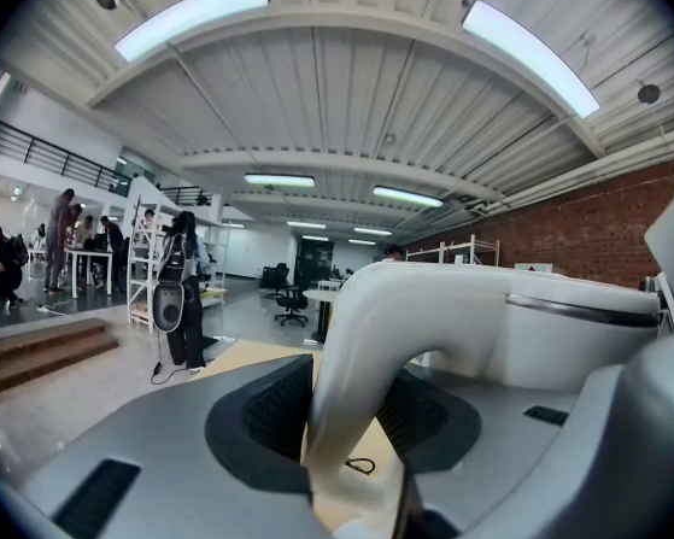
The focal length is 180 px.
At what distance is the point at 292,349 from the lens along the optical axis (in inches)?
36.94

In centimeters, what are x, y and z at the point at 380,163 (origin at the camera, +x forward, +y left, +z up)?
(243.4, -63.7, 157.9)

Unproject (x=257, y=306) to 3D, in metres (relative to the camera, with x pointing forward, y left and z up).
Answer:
(4.182, 1.931, -0.907)

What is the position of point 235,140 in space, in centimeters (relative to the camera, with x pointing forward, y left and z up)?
(209.2, 145.3, 183.8)

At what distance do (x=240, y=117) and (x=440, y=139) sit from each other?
8.017 feet

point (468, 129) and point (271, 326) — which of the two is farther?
point (271, 326)

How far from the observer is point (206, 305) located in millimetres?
3395

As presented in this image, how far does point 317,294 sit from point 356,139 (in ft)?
7.68

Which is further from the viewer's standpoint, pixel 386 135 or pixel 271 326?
pixel 271 326

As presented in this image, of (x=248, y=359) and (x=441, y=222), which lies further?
(x=441, y=222)

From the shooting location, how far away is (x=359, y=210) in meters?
4.40

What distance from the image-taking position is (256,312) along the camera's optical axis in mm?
3721

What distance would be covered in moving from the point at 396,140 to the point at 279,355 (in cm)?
256.3

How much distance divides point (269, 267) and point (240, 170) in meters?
2.79

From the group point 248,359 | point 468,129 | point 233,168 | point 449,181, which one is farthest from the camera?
point 233,168

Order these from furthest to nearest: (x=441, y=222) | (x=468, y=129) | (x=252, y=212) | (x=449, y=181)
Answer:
1. (x=252, y=212)
2. (x=441, y=222)
3. (x=449, y=181)
4. (x=468, y=129)

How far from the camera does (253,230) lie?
5.07 meters

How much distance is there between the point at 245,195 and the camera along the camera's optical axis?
4198 millimetres

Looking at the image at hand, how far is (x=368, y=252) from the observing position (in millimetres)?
5441

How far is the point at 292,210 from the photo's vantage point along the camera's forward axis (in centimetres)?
474.0

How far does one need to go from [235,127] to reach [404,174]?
2453 millimetres

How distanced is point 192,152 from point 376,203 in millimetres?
3967

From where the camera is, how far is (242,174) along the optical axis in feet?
10.49
